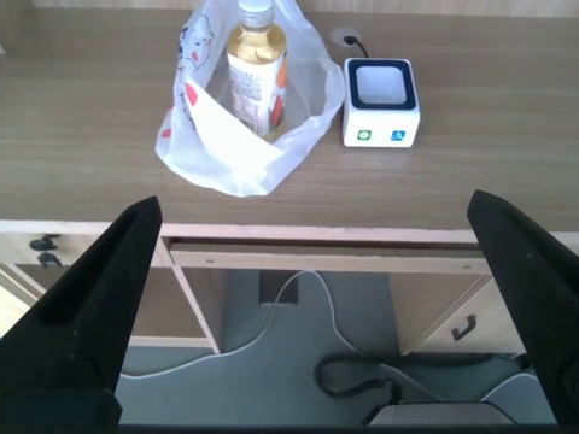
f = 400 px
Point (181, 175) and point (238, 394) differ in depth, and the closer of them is point (181, 175).
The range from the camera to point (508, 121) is 604mm.
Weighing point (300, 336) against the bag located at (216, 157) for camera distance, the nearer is the bag located at (216, 157).
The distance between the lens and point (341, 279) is 1233mm.
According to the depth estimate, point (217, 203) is 493mm from the camera.
